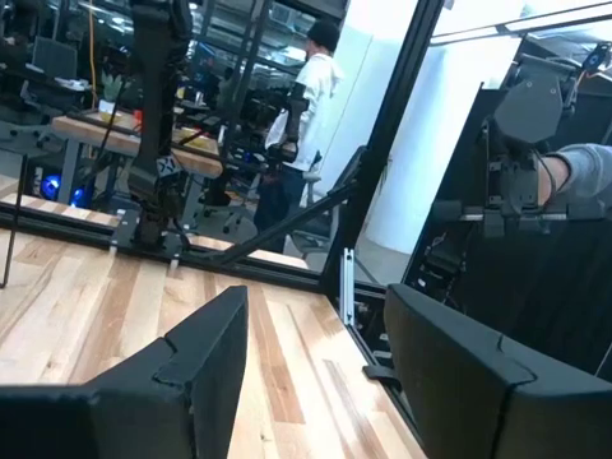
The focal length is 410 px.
The camera sees the spot at (444, 88) at a depth of 3.927 m.
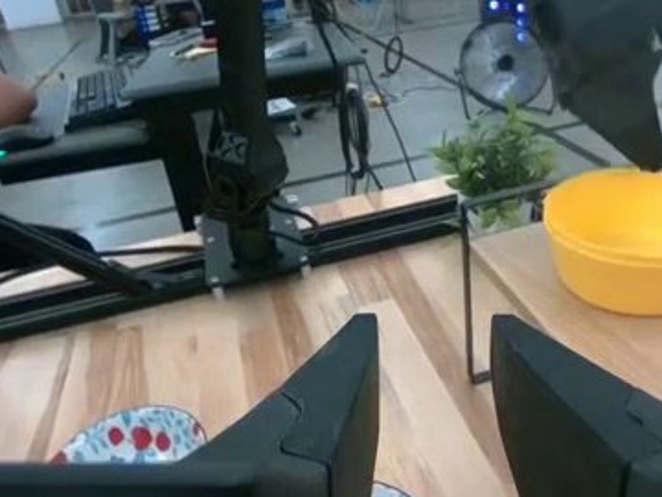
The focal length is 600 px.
The camera sees the spot at (166, 363) at a depth of 0.633 m.
